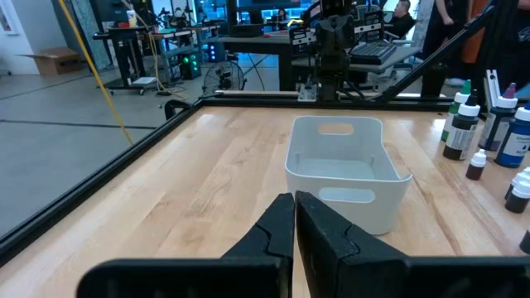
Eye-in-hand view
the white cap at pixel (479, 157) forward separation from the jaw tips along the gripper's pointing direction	283 millimeters
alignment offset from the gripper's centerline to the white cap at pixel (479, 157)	right by 313 millimeters / down by 92 millimeters
